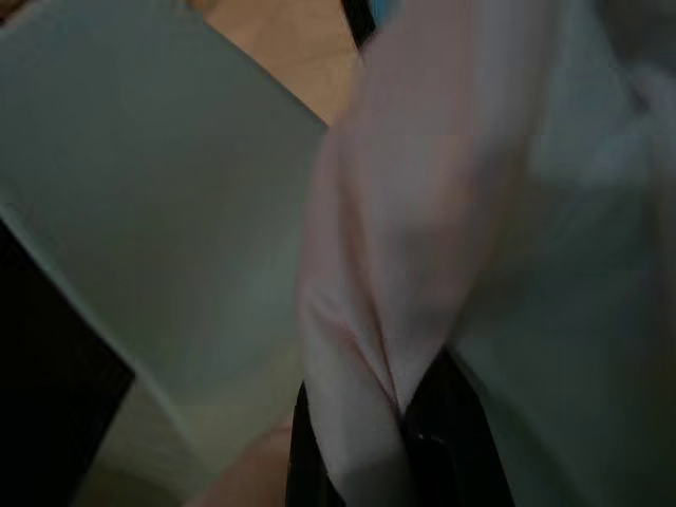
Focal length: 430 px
Q1. At what distance from the camera does the point at (391, 335) appear?
A1. It's about 2.8 inches away.

Q2. How far away from the viewer does the point at (381, 380) sit?
A2. Its depth is about 2.8 inches.

Q3. Compute the depth of the point at (385, 341) in camera coordinates.
A3. Looks like 2.8 inches.

Q4. I'm wondering how far the point at (391, 335) is from the point at (334, 332).
A4. Roughly 0.4 inches.

Q5. Please estimate how far the point at (381, 380) lies from the point at (367, 334).
A5. About 0.3 inches apart.

